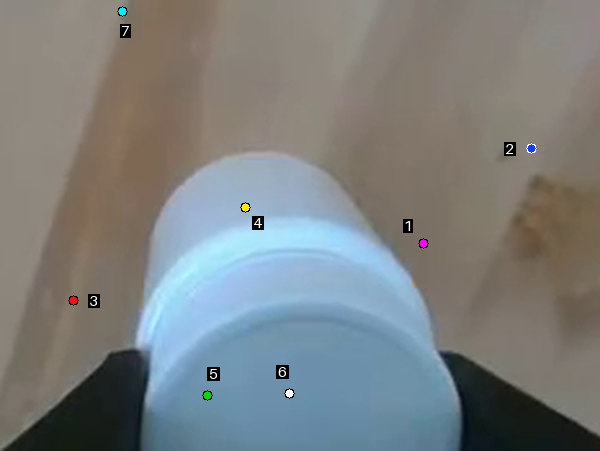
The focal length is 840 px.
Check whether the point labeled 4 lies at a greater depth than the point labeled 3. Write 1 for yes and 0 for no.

0

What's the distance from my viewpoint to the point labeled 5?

approximately 3.9 inches

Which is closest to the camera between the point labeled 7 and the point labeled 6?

the point labeled 6

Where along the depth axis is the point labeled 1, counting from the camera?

approximately 7.4 inches

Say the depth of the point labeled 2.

approximately 7.3 inches

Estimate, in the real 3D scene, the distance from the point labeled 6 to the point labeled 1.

approximately 3.8 inches

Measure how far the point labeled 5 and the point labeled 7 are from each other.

approximately 3.8 inches

